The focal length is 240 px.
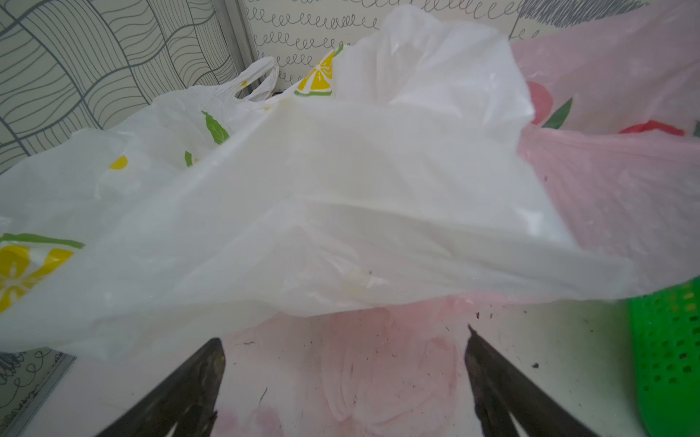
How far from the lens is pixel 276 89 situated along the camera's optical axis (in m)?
0.453

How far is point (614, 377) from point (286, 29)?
51.6 centimetres

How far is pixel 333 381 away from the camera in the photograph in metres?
0.189

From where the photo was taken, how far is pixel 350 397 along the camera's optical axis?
0.183m

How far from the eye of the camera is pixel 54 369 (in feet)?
0.652

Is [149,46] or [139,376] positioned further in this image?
[149,46]

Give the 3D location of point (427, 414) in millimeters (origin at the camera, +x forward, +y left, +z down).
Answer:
(176, -59, 136)

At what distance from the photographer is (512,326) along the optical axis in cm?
20.6

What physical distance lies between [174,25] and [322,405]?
414mm

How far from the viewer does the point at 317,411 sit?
179mm

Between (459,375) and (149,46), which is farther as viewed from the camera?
(149,46)

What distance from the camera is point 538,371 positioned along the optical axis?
0.187 metres

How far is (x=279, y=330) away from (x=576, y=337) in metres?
0.245

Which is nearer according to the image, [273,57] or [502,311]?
[502,311]

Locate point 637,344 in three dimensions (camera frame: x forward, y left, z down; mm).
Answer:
(188, -224, 95)

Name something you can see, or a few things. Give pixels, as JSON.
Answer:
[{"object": "lemon-print bag", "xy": [265, 211]}]

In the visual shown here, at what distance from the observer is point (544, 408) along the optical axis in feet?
0.203

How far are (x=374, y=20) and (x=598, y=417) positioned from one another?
0.441 metres
